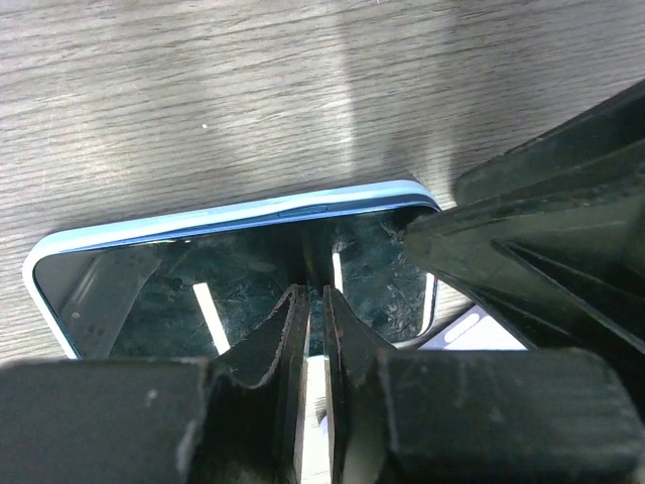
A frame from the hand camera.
Measure the gap from the fingertips to the phone at (171, 286). Give it in centimetres.
Roughly 5.2cm.

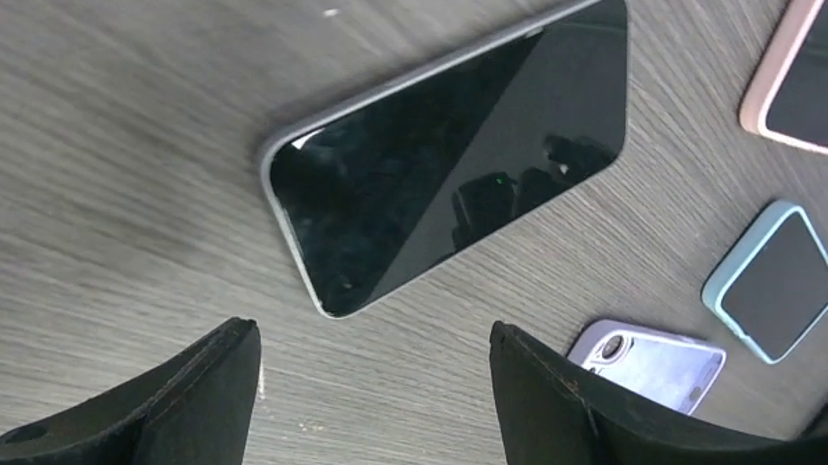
Measure the gap from the fingertips to the blue phone at (767, 286). Give it in centimetres.
Roughly 30.6cm.

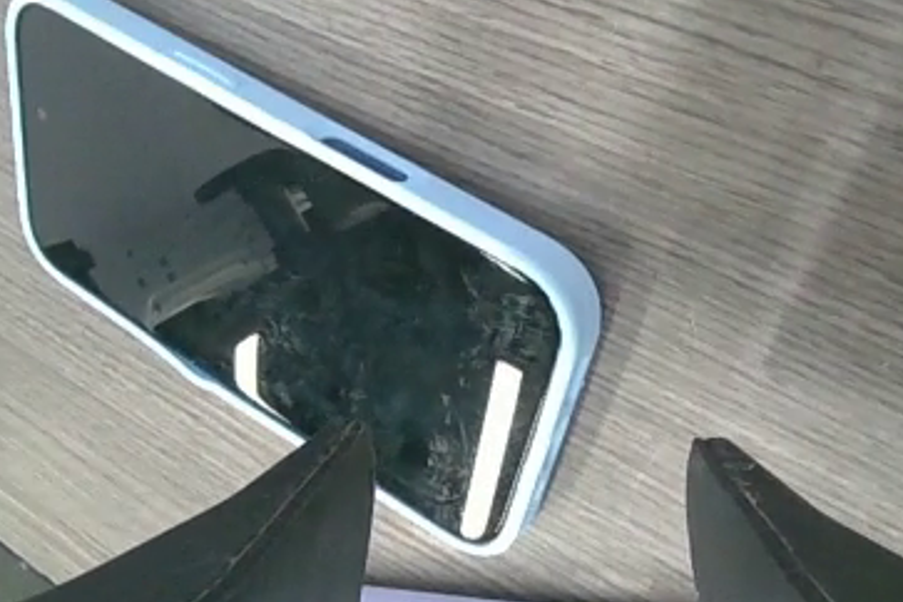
Measure the gap from the fingertips to the phone case at (167, 53). Give it in centimetres.
Roughly 11.4cm.

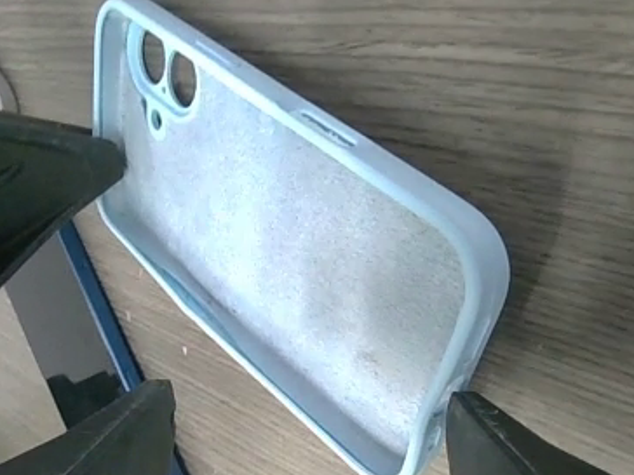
Measure the gap from the fingertips to the phone at (70, 327). Give it in centimetres.
Roughly 17.1cm.

